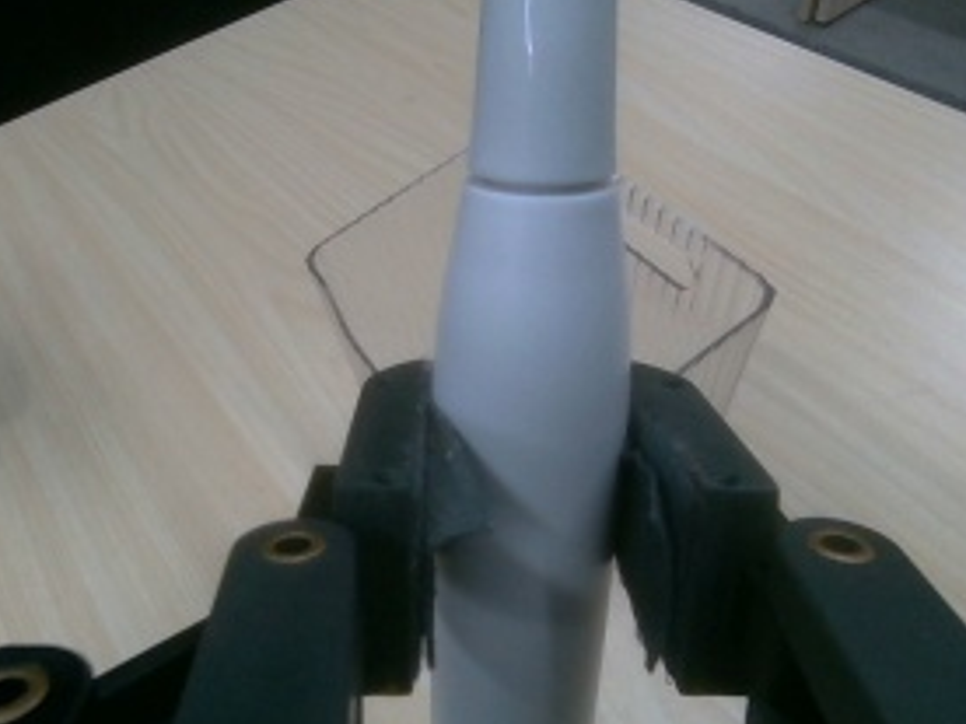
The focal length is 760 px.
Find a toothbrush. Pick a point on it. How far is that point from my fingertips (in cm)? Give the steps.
Where the fingertips would meet: at (510, 414), depth ≈ 11.2 cm
Toothbrush: at (530, 365), depth ≈ 8.2 cm
Ahead = object depth - fingertip depth = 8.2 - 11.2 = -3.0 cm
Right of the fingertips ≈ 0.0 cm
Down from the fingertips ≈ -0.7 cm
Total distance = √(ahead² + right² + down²) = √((-3.0)² + 0.0² + (-0.7)²) = 3.1 cm
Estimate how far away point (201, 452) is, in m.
0.326
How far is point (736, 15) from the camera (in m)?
1.644
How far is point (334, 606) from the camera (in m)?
0.061
